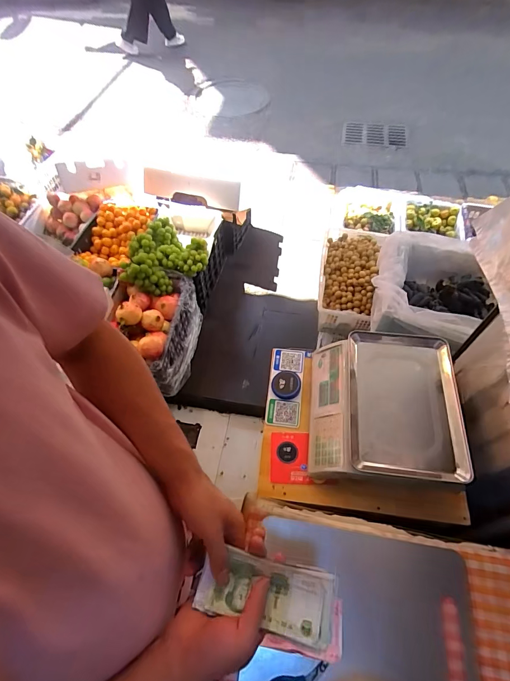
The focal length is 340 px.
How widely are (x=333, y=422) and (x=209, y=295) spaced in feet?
4.174

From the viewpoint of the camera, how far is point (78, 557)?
0.914ft

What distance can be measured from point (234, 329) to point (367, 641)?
147.3cm

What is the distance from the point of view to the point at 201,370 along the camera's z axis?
1741 mm

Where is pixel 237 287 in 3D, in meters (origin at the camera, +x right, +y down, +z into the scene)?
(-0.099, -0.310, 2.001)

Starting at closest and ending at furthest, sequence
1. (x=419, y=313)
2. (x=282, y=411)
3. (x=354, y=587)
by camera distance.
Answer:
(x=354, y=587) < (x=282, y=411) < (x=419, y=313)

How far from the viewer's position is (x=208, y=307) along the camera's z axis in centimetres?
192.9

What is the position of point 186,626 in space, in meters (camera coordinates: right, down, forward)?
(-0.073, 0.305, 0.366)

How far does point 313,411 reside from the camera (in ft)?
2.847

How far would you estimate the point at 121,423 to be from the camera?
42.3 cm

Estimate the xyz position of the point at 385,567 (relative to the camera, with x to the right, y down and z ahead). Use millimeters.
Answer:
(219, 381, 576)

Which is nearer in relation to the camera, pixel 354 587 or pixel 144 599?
pixel 144 599

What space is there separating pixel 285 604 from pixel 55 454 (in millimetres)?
304

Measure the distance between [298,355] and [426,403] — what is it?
352 mm

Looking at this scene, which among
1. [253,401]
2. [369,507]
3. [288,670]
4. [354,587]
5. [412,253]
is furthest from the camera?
[253,401]

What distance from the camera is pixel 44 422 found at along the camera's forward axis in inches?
10.30

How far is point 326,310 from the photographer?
1.257 metres

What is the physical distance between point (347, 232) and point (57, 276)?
1.396m

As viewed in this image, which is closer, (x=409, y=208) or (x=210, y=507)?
(x=210, y=507)

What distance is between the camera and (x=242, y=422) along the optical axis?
159.1 cm

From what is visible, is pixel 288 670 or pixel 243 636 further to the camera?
pixel 288 670

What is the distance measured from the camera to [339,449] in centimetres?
76.1

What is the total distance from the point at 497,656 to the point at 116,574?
58.3cm
